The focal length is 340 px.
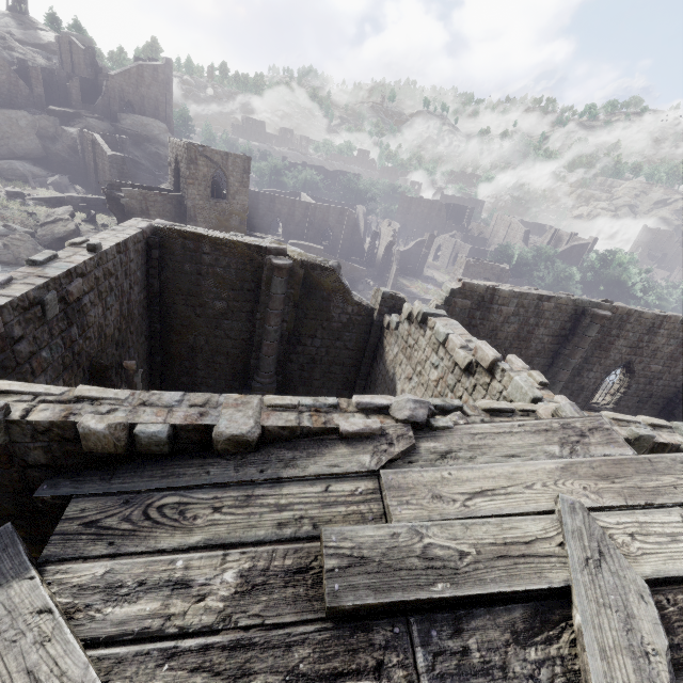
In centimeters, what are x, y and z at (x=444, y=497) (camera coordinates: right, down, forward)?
(116, 176, 385)

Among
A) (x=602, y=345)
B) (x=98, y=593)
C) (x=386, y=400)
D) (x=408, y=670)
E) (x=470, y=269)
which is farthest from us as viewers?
(x=470, y=269)

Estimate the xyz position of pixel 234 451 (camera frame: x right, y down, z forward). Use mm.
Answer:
(-1310, 1349, 4172)

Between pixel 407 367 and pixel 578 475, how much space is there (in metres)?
7.52

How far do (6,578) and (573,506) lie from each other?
5.63 m

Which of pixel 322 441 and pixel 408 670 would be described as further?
pixel 322 441

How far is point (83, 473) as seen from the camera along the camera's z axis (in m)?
4.05

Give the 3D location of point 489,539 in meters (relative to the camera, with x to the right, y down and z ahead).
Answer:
(1.49, 2.00, 3.45)

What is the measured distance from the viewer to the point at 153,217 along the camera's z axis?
31.8 meters

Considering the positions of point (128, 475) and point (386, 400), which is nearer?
point (128, 475)

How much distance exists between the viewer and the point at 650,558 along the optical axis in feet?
11.2

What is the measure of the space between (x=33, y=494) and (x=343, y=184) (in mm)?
84794

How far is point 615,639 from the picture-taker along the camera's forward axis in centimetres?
283

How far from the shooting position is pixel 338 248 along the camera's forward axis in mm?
52406

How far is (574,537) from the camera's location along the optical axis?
3.48m

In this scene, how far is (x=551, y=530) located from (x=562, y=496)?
1.44 ft

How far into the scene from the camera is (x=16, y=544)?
337 centimetres

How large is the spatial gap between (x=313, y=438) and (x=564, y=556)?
9.60 ft

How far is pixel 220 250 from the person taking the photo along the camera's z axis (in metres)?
12.3

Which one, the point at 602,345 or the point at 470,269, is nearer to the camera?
the point at 602,345

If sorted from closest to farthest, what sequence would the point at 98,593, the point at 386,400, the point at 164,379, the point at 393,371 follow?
the point at 98,593 < the point at 386,400 < the point at 393,371 < the point at 164,379

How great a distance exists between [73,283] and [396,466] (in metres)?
7.70

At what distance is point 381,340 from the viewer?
14359 millimetres
